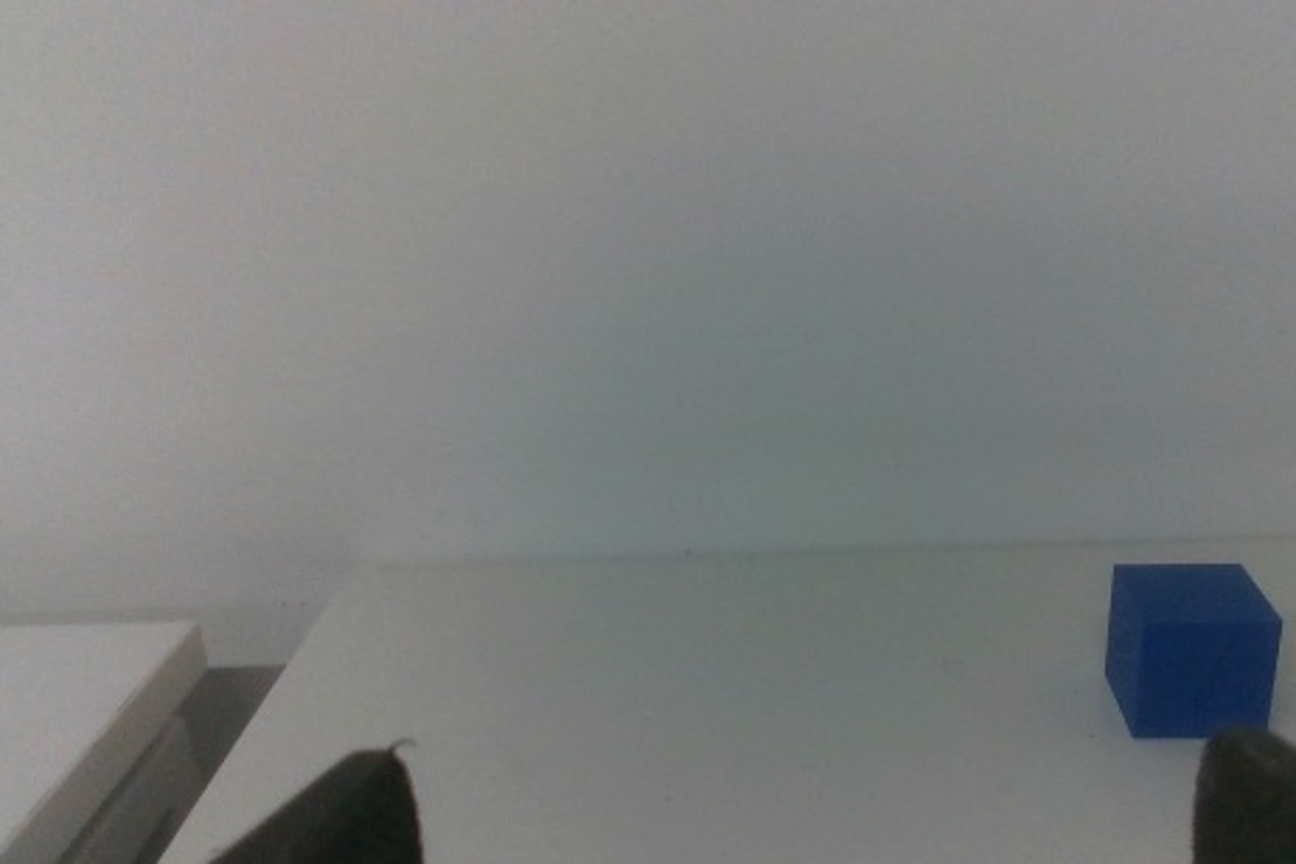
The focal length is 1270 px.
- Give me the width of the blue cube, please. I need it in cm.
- 6.2cm
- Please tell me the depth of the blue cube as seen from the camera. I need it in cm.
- 46.4cm
